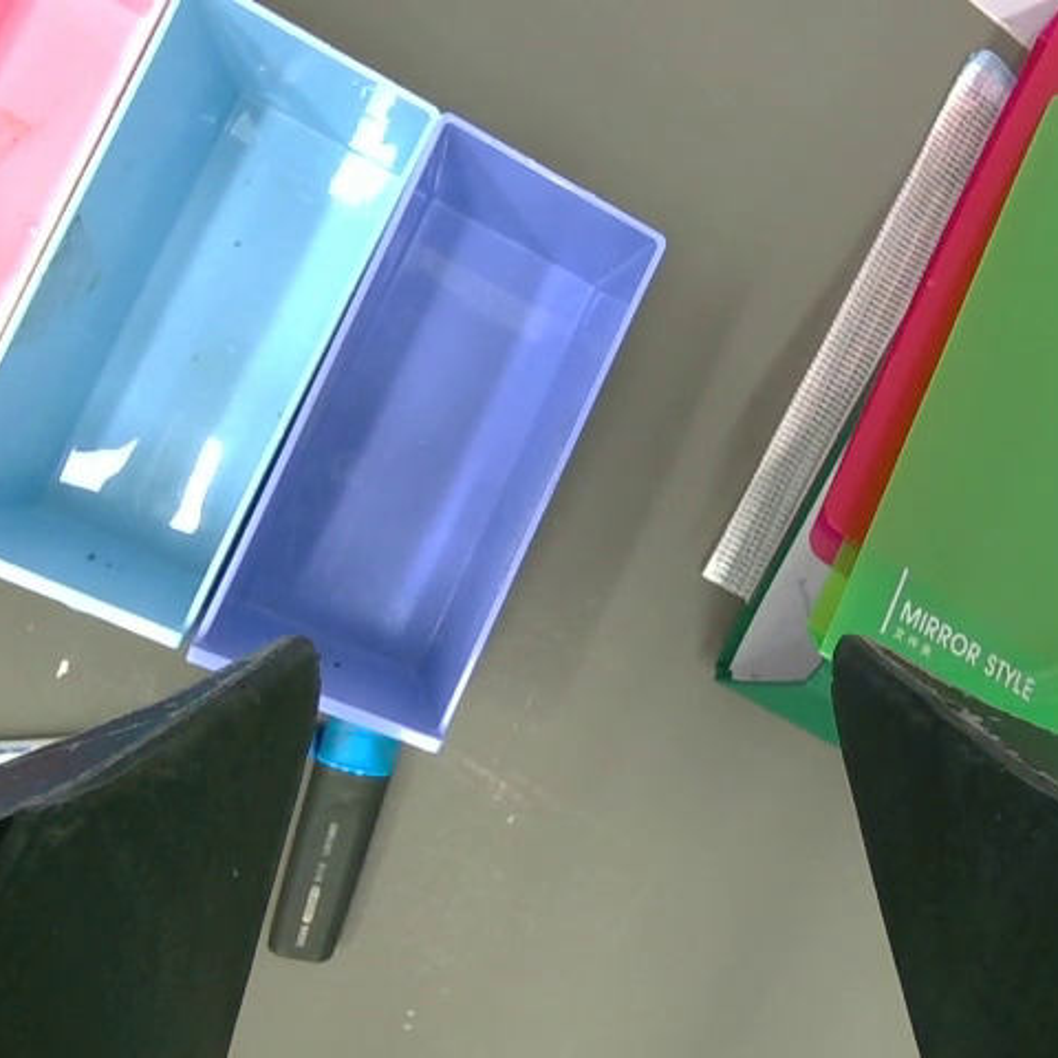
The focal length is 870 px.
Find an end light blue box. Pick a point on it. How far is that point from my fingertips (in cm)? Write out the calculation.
Where the fingertips would meet: at (573, 653), depth: about 14.9 cm
End light blue box: at (98, 483), depth: about 29.3 cm
Ahead = object depth - fingertip depth = 29.3 - 14.9 = 14.4 cm
Right of the fingertips: about -16.6 cm
Down from the fingertips: about -3.8 cm
Total distance = sqrt(ahead^2 + right^2 + down^2) = sqrt(14.4^2 + (-16.6)^2 + (-3.8)^2) = 22.3 cm
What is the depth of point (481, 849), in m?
0.33
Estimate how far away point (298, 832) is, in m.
0.31
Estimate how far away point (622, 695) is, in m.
0.34
